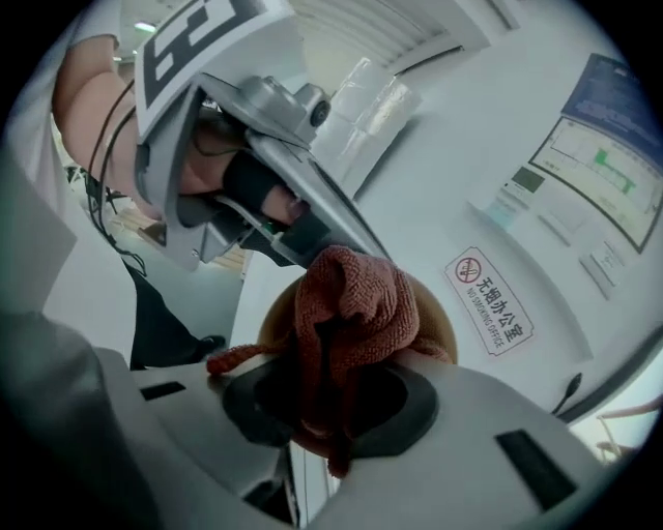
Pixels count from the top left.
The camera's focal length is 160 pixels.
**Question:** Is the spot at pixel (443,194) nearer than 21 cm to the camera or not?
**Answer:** No.

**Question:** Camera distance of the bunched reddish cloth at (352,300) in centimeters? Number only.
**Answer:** 7.4

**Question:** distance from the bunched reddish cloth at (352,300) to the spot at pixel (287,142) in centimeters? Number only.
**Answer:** 8.1

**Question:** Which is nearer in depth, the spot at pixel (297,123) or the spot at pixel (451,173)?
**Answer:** spot at pixel (297,123)

